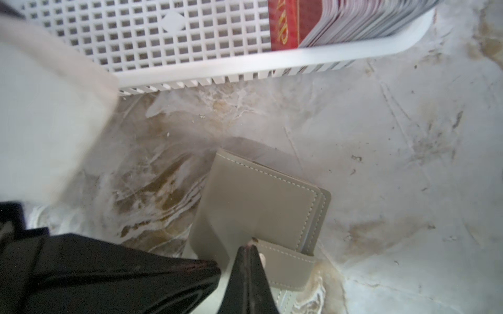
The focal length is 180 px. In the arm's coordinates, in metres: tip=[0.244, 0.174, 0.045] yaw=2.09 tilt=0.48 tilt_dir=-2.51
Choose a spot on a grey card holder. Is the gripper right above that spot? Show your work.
Grey card holder: pixel (257, 204)
Where the gripper would land: (250, 243)
Offset right in the image ≈ 0.005 m
Offset up in the image ≈ 0.023 m
Image right, in the arm's axes = (cos(yaw), sin(yaw)) = (cos(2.09), sin(2.09)) = (-0.496, 0.868)
Image up, in the arm's axes = (-sin(yaw), cos(yaw)) = (-0.868, -0.496)
Move = offset right × image right + offset up × image up = 0.005 × (-0.496, 0.868) + 0.023 × (-0.868, -0.496) = (-0.022, -0.007) m
New position = tip + move = (0.244, 0.174) + (-0.022, -0.007) = (0.222, 0.167) m
Length of the move = √((-0.022)² + (-0.007)²) = 0.023 m
Lined up (within 0.02 m)? 0.023 ≥ 0.02, so no
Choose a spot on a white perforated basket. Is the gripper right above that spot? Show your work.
White perforated basket: pixel (219, 49)
Where the gripper would land: (250, 243)
Offset right in the image ≈ -0.022 m
Offset up in the image ≈ 0.120 m
Image right, in the arm's axes = (cos(yaw), sin(yaw)) = (cos(2.09), sin(2.09)) = (-0.496, 0.868)
Image up, in the arm's axes = (-sin(yaw), cos(yaw)) = (-0.868, -0.496)
Move = offset right × image right + offset up × image up = -0.022 × (-0.496, 0.868) + 0.120 × (-0.868, -0.496) = (-0.093, -0.079) m
New position = tip + move = (0.244, 0.174) + (-0.093, -0.079) = (0.151, 0.095) m
Length of the move = √((-0.093)² + (-0.079)²) = 0.122 m
Lined up (within 0.02 m)? 0.122 ≥ 0.02, so no
